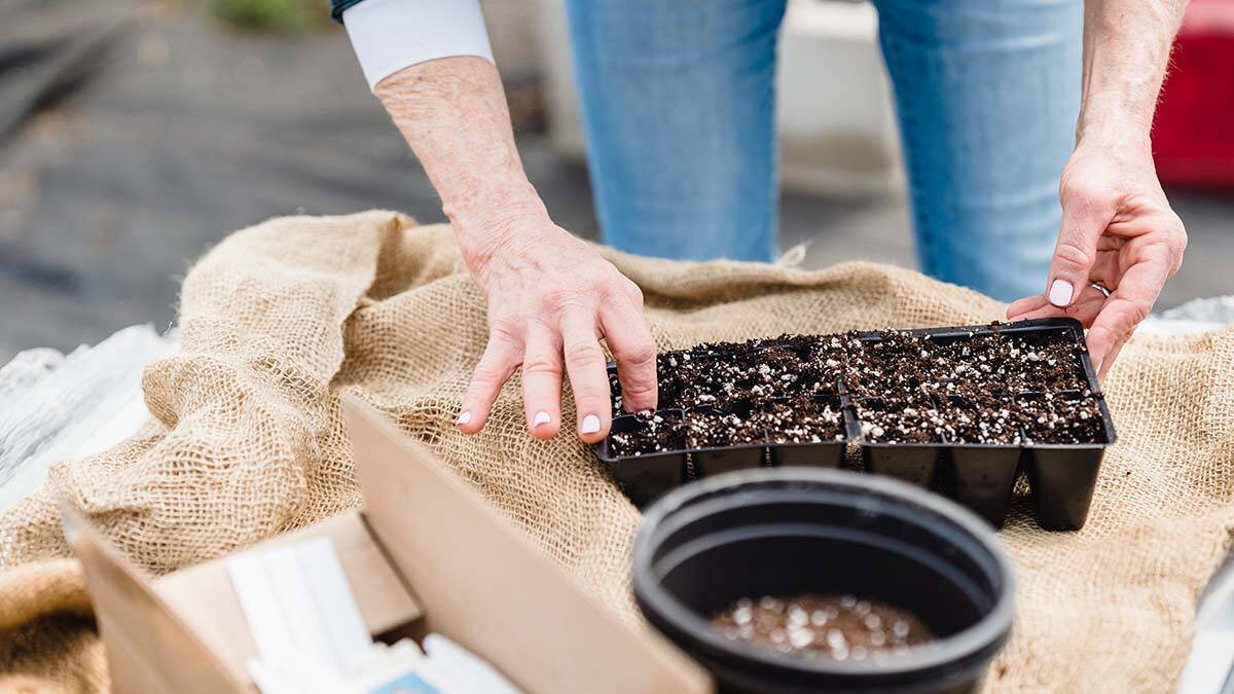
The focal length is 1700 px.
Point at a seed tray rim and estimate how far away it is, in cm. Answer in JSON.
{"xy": [930, 332], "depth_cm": 100.7}
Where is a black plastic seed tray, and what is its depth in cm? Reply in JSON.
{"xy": [907, 460], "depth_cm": 91.6}
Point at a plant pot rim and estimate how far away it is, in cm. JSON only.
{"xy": [840, 483], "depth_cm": 72.9}
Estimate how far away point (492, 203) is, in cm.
105.0
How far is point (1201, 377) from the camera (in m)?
1.025
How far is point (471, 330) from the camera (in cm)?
111.0
